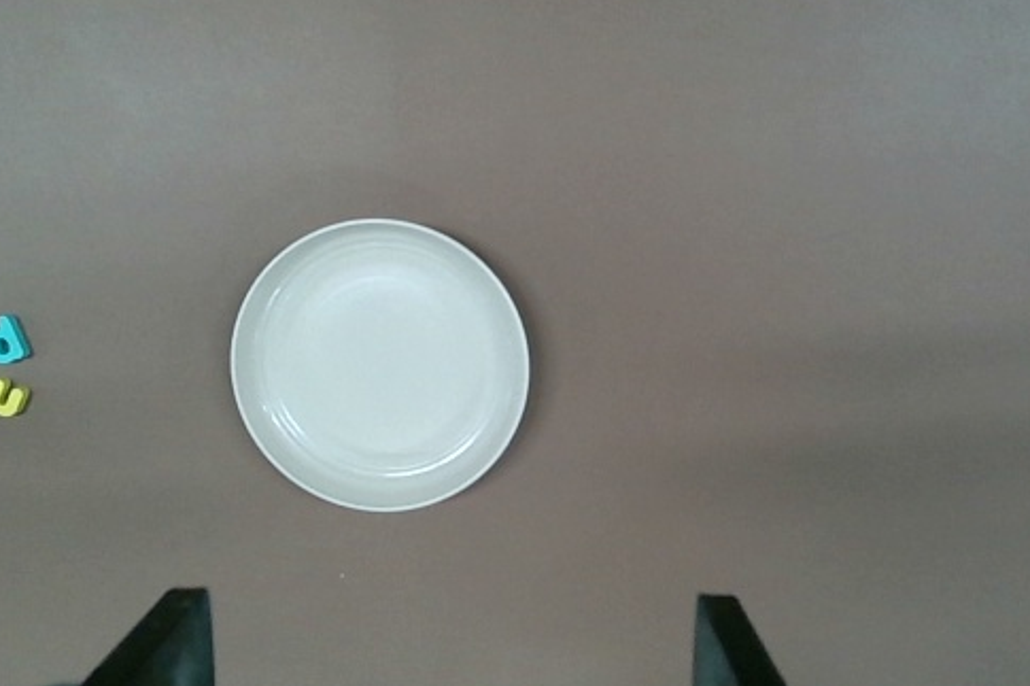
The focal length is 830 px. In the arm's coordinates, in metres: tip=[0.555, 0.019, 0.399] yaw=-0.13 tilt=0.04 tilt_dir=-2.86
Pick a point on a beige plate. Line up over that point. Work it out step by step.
Beige plate: at (383, 366)
Where the gripper would land: (512, 328)
Error right in the image: about -0.089 m
Error up in the image: about -0.027 m
Image right, in the arm's axes = (cos(yaw), sin(yaw)) = (cos(-0.13), sin(-0.13)) = (0.992, -0.130)
Image up, in the arm's axes = (-sin(yaw), cos(yaw)) = (0.130, 0.992)
Move = error right * image right + error up * image up = -0.089 * (0.992, -0.130) + (-0.027) * (0.130, 0.992) = (-0.092, -0.015) m
Goal = tip + move = (0.555, 0.019) + (-0.092, -0.015) = (0.463, 0.004) m
Length of the move = sqrt((-0.092)^2 + (-0.015)^2) = 0.093 m
Lined up already (within 0.02 m)? 0.093 >= 0.02, so no
